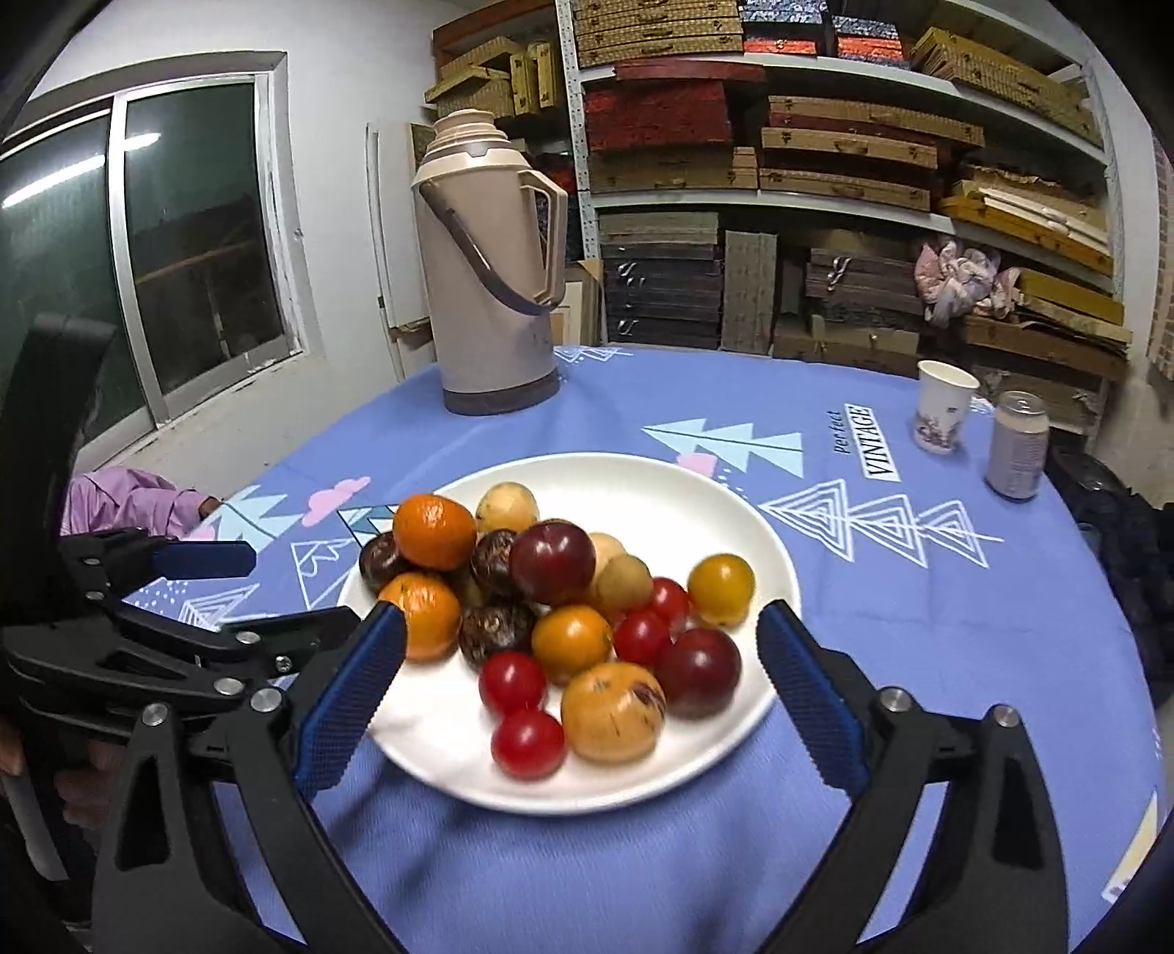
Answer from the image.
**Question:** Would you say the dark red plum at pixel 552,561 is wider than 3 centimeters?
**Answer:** yes

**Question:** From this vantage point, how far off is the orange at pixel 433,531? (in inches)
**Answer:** I'd estimate 8.6 inches.

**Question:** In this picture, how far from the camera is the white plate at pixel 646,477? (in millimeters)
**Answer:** Depth: 323 millimeters.

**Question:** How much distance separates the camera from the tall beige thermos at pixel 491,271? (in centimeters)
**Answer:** I'd estimate 43.3 centimeters.

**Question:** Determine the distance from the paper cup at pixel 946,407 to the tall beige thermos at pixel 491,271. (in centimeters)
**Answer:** About 49.1 centimeters apart.

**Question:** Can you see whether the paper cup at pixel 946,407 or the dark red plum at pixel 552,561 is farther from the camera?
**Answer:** The more distant is the paper cup.

